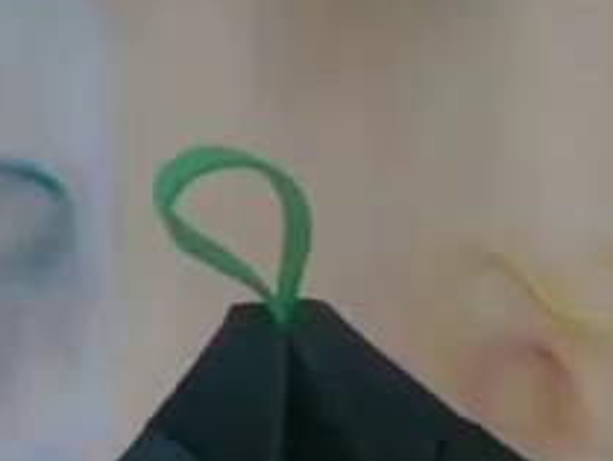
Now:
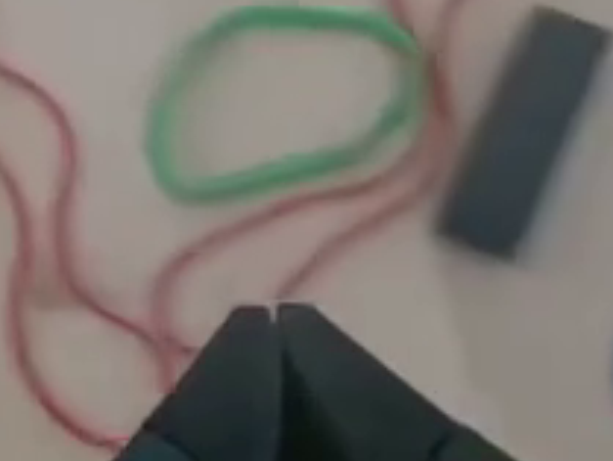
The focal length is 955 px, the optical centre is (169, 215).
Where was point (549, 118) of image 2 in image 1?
out of view
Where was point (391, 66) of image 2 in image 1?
out of view
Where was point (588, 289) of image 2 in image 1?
out of view
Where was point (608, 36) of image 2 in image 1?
out of view
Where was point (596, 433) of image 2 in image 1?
out of view
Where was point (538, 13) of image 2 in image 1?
out of view
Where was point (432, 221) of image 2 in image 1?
out of view
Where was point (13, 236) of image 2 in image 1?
out of view
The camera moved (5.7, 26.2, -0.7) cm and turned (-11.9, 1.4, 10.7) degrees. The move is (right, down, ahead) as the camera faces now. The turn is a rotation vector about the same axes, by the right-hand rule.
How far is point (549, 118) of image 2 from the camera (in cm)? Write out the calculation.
In image 1: out of view, so can't triangulate
Depth ≈ 21.2 cm
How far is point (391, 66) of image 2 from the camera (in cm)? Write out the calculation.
In image 1: out of view, so can't triangulate
Depth ≈ 23.2 cm
